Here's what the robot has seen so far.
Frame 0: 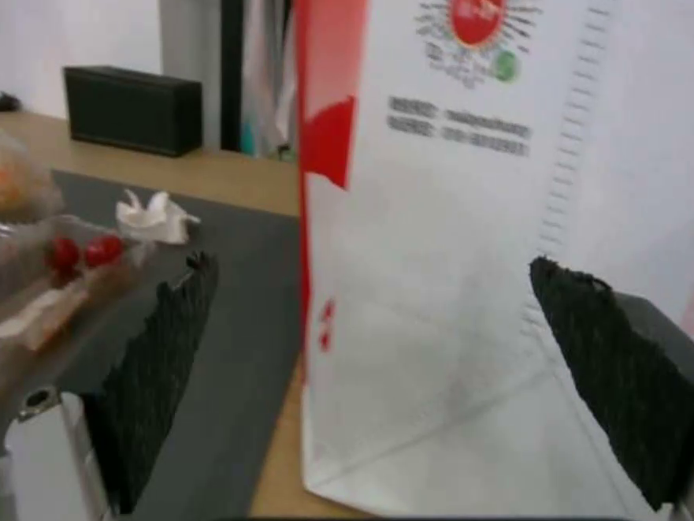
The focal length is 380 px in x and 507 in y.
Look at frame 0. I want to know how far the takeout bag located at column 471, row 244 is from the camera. approx. 166 mm
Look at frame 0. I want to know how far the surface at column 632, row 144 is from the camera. approx. 142 mm
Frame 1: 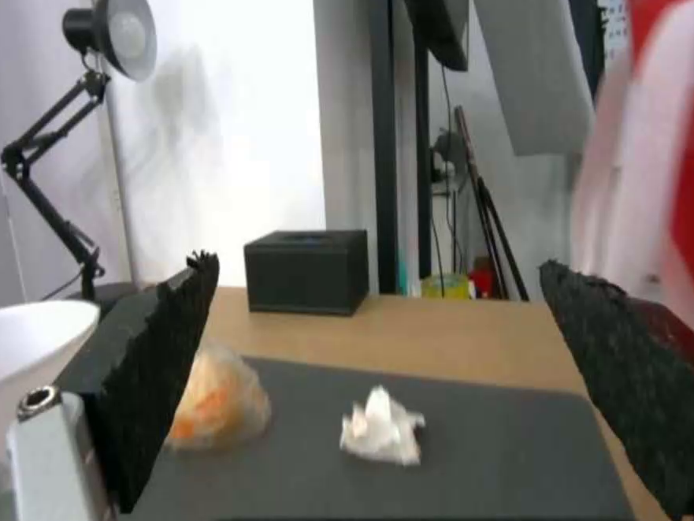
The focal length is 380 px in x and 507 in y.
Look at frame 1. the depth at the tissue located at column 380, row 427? approx. 334 mm
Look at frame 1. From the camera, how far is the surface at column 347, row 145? approx. 854 mm
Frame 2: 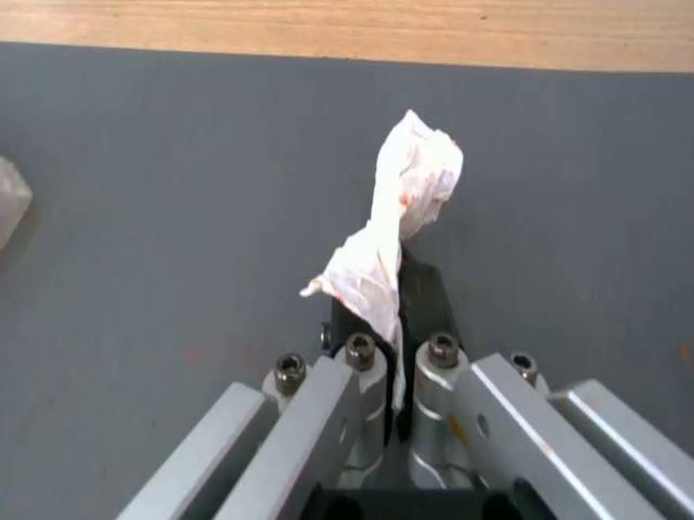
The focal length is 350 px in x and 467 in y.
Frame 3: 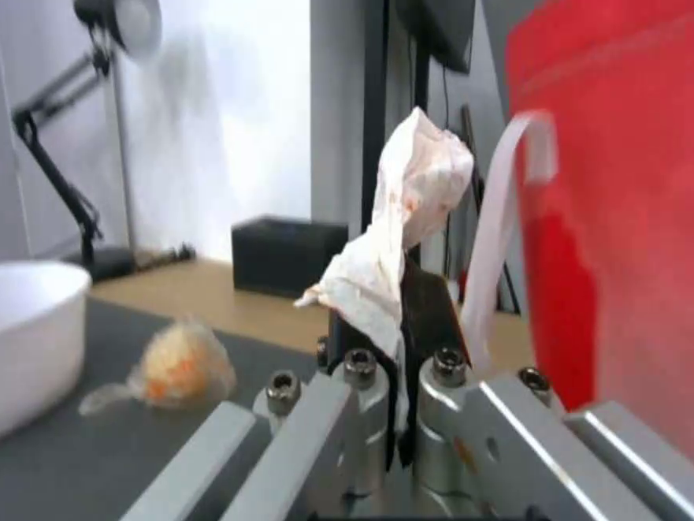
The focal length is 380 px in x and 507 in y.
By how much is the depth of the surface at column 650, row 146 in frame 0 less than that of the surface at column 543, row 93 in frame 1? 1354 mm
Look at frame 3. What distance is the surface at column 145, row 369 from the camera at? approx. 418 mm
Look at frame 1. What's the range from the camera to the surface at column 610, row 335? approx. 91 mm
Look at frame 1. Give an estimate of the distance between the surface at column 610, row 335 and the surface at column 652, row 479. approx. 24 mm
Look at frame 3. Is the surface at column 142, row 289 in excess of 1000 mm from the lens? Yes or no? no
